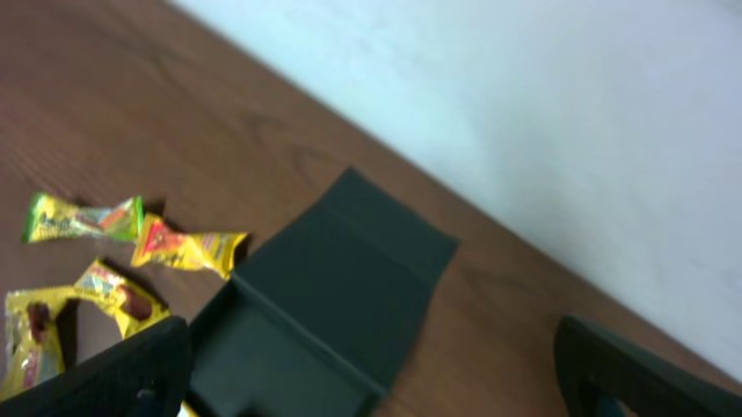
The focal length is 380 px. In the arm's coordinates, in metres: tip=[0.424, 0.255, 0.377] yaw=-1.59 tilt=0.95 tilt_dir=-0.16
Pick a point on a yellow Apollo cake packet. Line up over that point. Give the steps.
Yellow Apollo cake packet: pixel (199, 250)
Spot straight below the gripper: (303, 396)
Offset right in the image: about -0.133 m
Offset up in the image: about 0.148 m
Image right, in the arm's axes = (cos(yaw), sin(yaw)) = (cos(-1.59), sin(-1.59)) = (-0.019, -1.000)
Image up, in the arm's axes = (-sin(yaw), cos(yaw)) = (1.000, -0.019)
Move = offset right * image right + offset up * image up = -0.133 * (-0.019, -1.000) + 0.148 * (1.000, -0.019) = (0.151, 0.130) m
Target = tip + move = (0.424, 0.255) + (0.151, 0.130) = (0.575, 0.385) m
Length of the move = sqrt(0.151^2 + 0.130^2) = 0.199 m
Lined up to begin with (within 0.02 m)? 0.199 >= 0.02, so no
